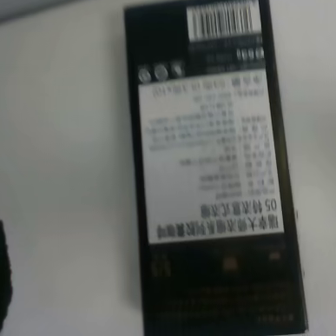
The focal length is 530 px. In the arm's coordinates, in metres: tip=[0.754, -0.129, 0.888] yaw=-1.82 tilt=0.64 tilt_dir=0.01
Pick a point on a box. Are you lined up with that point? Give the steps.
Box: at (209, 171)
Going straight down, the gripper lands at: (248, 254)
Offset right in the image ≈ -0.014 m
Offset up in the image ≈ 0.032 m
Image right, in the arm's axes = (cos(yaw), sin(yaw)) = (cos(-1.82), sin(-1.82)) = (-0.247, -0.969)
Image up, in the arm's axes = (-sin(yaw), cos(yaw)) = (0.969, -0.247)
Move = offset right * image right + offset up * image up = -0.014 * (-0.247, -0.969) + 0.032 * (0.969, -0.247) = (0.034, 0.006) m
Goal = tip + move = (0.754, -0.129) + (0.034, 0.006) = (0.788, -0.123) m
Length of the move = sqrt(0.034^2 + 0.006^2) = 0.035 m
Lined up (within 0.02 m)? 0.035 >= 0.02, so no
